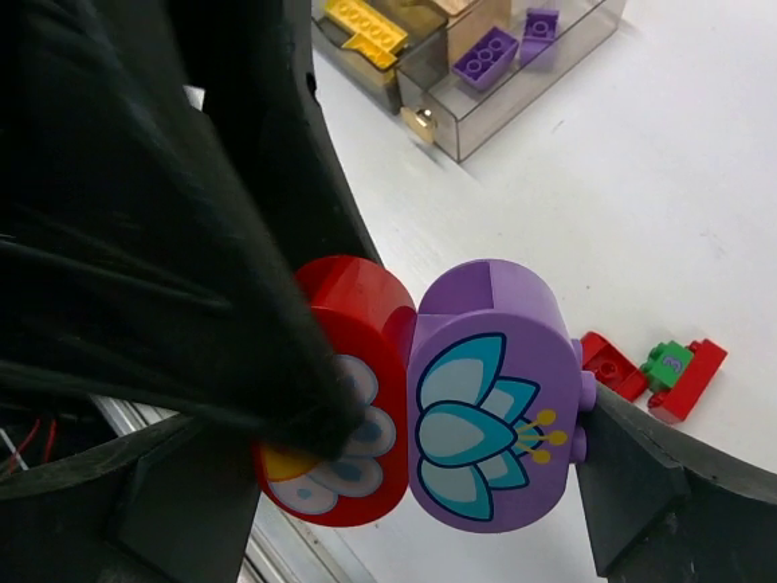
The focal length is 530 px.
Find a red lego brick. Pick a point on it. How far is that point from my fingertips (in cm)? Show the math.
Where the fingertips would meet: at (420, 386), depth ≈ 14.9 cm
Red lego brick: at (609, 366), depth ≈ 40.0 cm
Ahead = object depth - fingertip depth = 40.0 - 14.9 = 25.1 cm
Right of the fingertips ≈ 13.4 cm
Down from the fingertips ≈ 1.7 cm
Straight-line distance = sqrt(ahead^2 + right^2 + down^2) = sqrt(25.1^2 + 13.4^2 + 1.7^2) = 28.5 cm
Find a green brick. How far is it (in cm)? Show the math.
Pixel: (668, 359)
Edges: (649, 389), (678, 343)
Size in the image = sqrt((678 - 649)^2 + (389 - 343)^2) = 54 px
Actual size ≈ 4.0 cm
Distance = focal length * actual size / size in the image = 530 * 4.0 / 54 = 39.3 cm
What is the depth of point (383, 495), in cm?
12.9
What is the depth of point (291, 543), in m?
0.400
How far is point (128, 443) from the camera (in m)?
0.093
